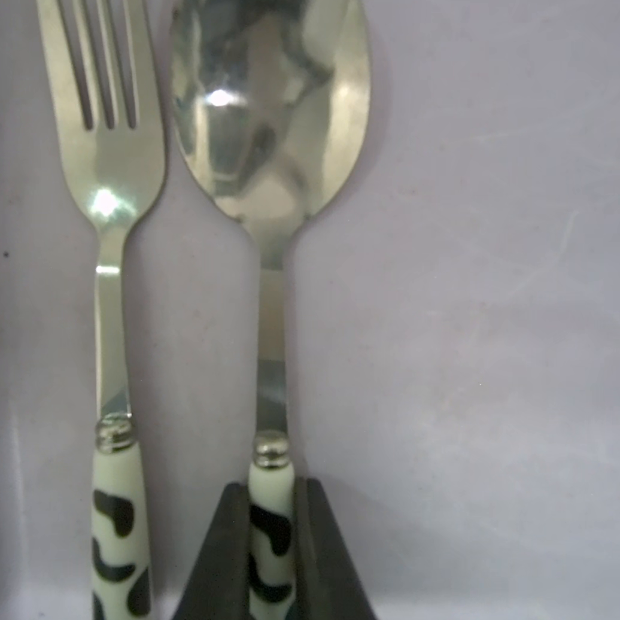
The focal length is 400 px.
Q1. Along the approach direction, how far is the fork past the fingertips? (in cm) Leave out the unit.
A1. 2.7

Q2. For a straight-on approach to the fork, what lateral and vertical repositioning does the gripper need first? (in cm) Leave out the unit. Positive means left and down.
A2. [3.5, -7.2]

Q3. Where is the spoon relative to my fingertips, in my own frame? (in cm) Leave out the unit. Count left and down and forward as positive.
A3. [-0.2, -7.6, 2.1]

